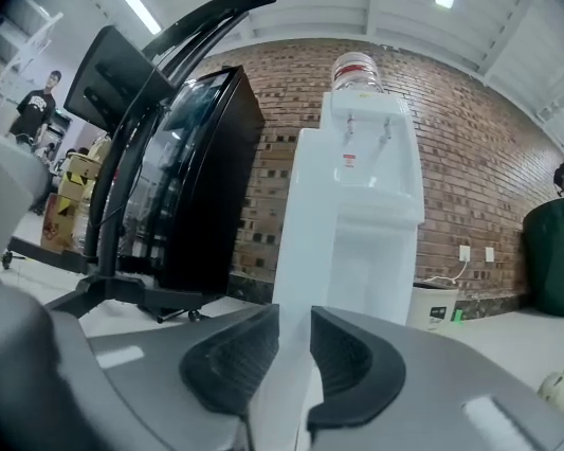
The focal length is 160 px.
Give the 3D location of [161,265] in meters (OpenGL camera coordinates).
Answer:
(-0.356, -0.114, -0.407)

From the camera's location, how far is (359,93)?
40.4 cm

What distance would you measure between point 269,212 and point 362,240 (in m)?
0.542

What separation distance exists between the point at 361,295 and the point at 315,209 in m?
0.333

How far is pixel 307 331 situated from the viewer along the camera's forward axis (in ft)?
0.339

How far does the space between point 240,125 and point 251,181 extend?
29.8cm

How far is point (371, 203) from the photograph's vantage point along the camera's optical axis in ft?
1.105

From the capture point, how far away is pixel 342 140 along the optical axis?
1.387 ft

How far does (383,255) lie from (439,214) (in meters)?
0.667

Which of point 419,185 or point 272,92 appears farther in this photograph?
point 272,92

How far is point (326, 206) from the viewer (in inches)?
4.52

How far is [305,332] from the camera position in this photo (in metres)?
0.104

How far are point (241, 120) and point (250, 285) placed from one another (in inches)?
30.96

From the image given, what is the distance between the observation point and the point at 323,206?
11.5 centimetres

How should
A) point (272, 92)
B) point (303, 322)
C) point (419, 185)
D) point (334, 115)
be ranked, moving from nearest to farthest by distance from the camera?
point (303, 322), point (419, 185), point (334, 115), point (272, 92)

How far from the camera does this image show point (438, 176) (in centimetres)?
64.8

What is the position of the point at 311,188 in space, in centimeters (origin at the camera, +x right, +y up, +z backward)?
(2.2, 2.7, -11.6)

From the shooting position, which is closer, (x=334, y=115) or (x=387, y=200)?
(x=387, y=200)

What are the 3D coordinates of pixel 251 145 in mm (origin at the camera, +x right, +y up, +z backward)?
(-166, 422, -794)

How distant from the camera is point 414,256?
322mm

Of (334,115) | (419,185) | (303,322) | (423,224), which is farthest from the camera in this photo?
(423,224)

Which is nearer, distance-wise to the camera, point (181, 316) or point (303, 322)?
point (303, 322)

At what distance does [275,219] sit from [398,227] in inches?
22.33
